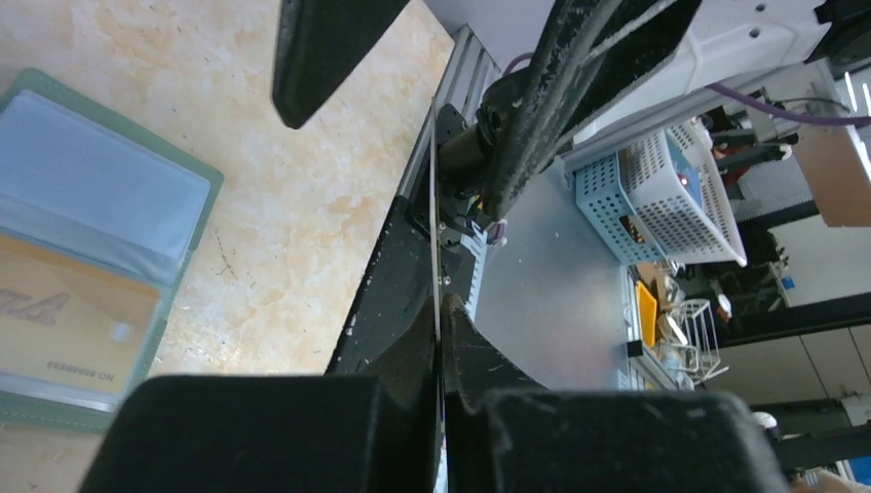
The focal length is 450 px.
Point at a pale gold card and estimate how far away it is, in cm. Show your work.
Position in the image: (77, 310)
Opposite edges: (42, 379), (81, 262)
Apparent span = sqrt((81 - 42)^2 + (379 - 262)^2) = 123 px
True span ≈ 5.3 cm
Distance from the camera = focal length * true span / apparent span = 450 * 5.3 / 123 = 19.4 cm
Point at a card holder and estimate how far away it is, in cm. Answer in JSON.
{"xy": [107, 194], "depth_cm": 22.7}
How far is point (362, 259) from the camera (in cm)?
36.3
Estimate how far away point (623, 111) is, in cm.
38.3
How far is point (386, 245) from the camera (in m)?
0.39
